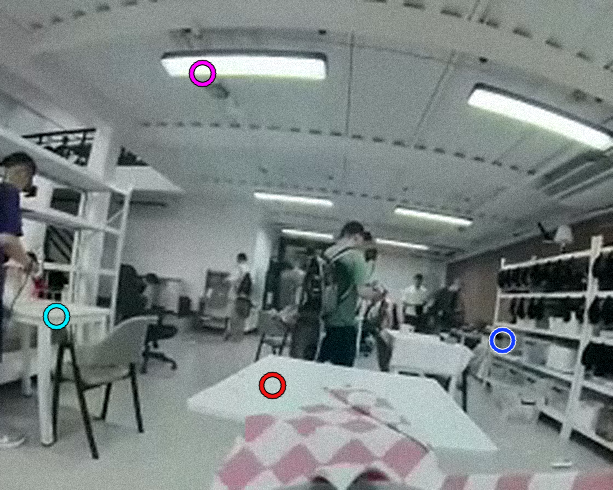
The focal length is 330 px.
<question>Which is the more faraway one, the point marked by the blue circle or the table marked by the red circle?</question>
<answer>Looks like the point marked by the blue circle.</answer>
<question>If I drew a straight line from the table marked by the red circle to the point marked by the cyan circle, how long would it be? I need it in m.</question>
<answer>Approximately 1.48 m.</answer>
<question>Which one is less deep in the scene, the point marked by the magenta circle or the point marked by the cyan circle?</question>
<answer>The point marked by the cyan circle.</answer>
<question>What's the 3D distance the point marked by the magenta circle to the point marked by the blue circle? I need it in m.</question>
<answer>I'd say 4.76 m.</answer>
